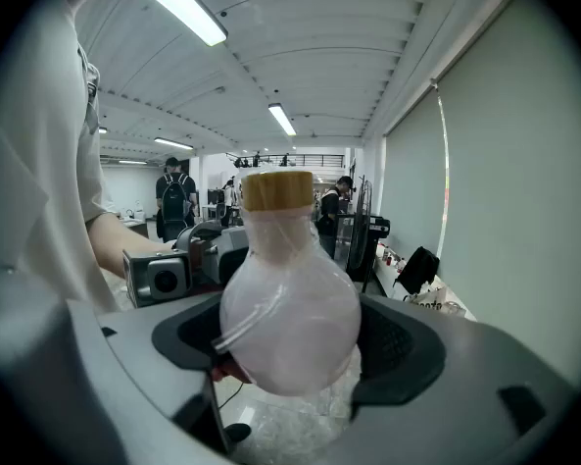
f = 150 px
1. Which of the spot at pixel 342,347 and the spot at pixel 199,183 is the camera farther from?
The spot at pixel 199,183.
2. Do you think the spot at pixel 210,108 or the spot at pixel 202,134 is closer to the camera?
The spot at pixel 210,108.
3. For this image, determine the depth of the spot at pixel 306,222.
0.08 metres.
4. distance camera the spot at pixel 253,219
0.07 metres.
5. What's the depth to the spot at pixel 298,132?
3.63 metres.
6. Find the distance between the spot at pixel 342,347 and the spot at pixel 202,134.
5.13 metres.
